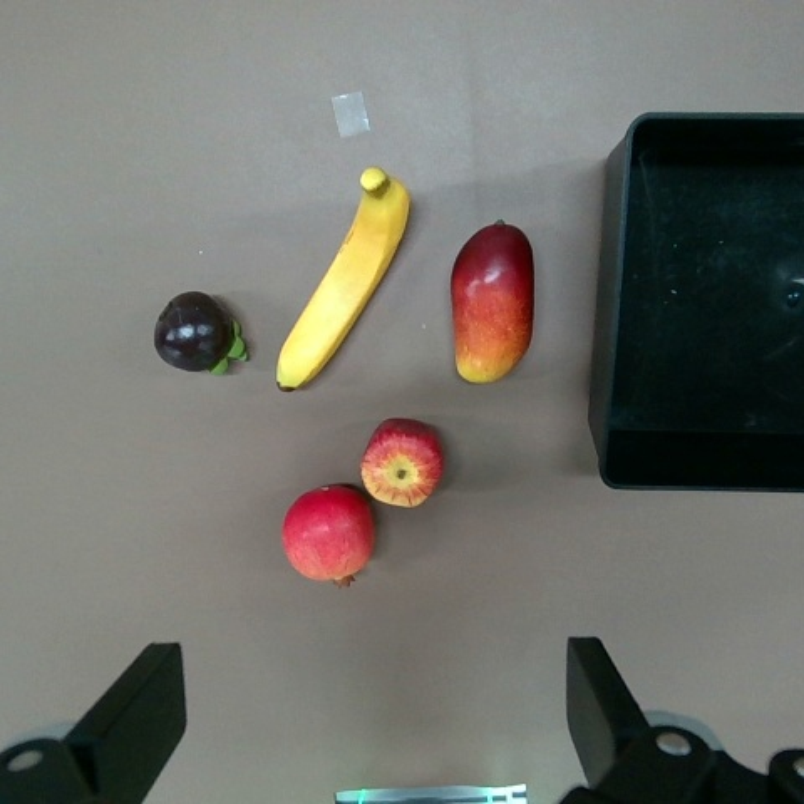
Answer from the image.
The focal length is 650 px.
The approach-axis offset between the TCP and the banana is 348 mm.
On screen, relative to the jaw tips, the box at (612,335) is higher.
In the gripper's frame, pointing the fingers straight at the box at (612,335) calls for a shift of 139 mm to the right and 87 mm up.
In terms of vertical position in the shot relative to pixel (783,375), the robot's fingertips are further down.
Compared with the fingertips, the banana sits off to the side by 49 mm to the left.
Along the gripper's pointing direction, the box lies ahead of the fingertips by 283 mm.
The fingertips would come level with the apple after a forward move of 343 mm.
